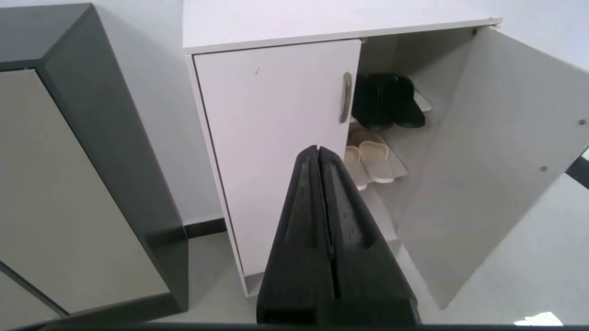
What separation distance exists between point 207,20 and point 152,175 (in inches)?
17.50

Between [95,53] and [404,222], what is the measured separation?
85.9cm

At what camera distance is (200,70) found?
0.429 meters

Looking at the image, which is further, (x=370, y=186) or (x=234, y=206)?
(x=370, y=186)

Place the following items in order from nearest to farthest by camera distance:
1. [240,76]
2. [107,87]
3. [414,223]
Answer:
1. [240,76]
2. [107,87]
3. [414,223]

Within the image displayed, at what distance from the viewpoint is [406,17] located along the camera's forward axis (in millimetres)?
489

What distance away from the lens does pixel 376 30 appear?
453mm

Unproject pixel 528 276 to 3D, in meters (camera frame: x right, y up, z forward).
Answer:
(0.800, -0.364, 1.015)

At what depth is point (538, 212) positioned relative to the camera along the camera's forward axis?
3.803 feet

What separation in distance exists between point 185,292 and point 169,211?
0.255 metres

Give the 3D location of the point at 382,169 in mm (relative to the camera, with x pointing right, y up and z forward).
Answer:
(239, -1, 811)

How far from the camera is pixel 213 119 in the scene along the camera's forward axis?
1.593ft

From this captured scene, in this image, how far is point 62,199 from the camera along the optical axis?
517mm

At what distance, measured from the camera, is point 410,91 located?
0.671 meters

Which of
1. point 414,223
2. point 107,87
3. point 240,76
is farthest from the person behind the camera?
point 414,223

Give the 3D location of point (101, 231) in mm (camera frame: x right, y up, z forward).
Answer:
(-377, -122, 588)

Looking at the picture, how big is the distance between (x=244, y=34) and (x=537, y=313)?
116.9cm

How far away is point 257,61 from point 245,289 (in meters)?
0.688

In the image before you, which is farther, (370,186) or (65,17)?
(370,186)

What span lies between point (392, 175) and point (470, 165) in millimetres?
201

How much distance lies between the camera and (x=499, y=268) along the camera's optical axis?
1.027 m

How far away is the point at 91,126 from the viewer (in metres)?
0.485

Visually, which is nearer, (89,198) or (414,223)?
(89,198)
